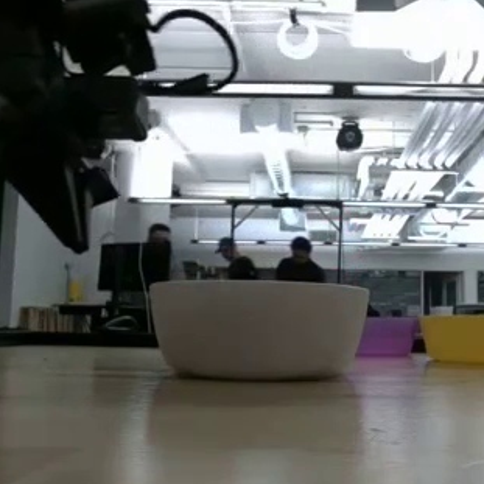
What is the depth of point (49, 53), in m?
0.412
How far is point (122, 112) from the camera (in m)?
0.403
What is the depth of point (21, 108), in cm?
35.1
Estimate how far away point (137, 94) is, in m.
0.406
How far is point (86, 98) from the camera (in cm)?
39.3
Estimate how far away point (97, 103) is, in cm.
39.3
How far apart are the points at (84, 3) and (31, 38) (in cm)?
5.1
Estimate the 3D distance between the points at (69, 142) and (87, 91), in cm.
5.2
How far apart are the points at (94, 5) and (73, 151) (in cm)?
13.4
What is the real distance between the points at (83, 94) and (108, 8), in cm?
8.3
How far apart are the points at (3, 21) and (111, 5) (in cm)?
8.3
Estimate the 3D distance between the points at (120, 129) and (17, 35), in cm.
10.2
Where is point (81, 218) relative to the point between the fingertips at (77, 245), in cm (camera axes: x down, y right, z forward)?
-2.2, -0.3, 1.4
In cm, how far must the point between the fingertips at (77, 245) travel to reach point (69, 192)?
4.0
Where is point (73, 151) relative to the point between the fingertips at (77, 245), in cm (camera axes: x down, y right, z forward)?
-6.9, 0.2, -0.8
